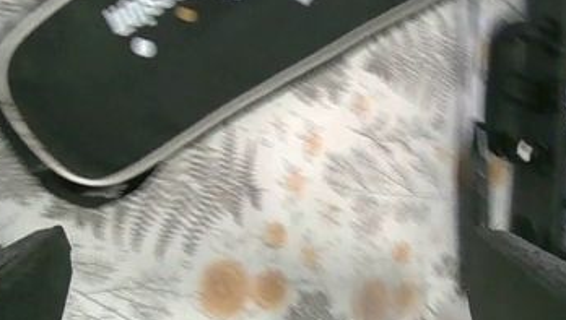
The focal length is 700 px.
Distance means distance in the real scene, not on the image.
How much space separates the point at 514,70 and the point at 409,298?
0.807 ft

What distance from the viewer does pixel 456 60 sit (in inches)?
25.58

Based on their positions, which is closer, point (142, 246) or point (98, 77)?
point (98, 77)

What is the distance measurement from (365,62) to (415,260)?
177 mm

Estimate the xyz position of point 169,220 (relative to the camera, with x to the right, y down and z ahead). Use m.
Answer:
(-0.074, 0.039, 0.455)

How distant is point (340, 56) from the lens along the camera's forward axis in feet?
1.77

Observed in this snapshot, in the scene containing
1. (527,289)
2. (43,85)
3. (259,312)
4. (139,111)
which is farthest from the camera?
(259,312)

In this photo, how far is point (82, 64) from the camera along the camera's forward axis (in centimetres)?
39.7

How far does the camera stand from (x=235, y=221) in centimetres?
48.7

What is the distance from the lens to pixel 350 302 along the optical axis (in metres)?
0.56

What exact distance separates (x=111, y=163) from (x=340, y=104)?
214mm

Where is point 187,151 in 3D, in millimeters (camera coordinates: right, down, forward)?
(-63, -5, 464)

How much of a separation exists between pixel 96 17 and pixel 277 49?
0.13 meters

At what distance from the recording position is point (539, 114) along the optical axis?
678 millimetres

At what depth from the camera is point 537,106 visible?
67.9 cm

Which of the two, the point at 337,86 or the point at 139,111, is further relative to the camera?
the point at 337,86

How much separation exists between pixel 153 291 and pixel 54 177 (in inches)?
4.16

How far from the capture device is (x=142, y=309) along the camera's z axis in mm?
441

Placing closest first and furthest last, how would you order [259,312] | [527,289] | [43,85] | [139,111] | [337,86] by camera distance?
[527,289], [43,85], [139,111], [259,312], [337,86]

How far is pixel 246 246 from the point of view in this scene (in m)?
0.49

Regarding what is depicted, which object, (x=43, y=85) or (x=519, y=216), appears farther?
(x=519, y=216)

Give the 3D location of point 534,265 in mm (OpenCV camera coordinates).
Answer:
(41, 17, 115)

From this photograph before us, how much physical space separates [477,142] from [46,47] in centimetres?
40.7
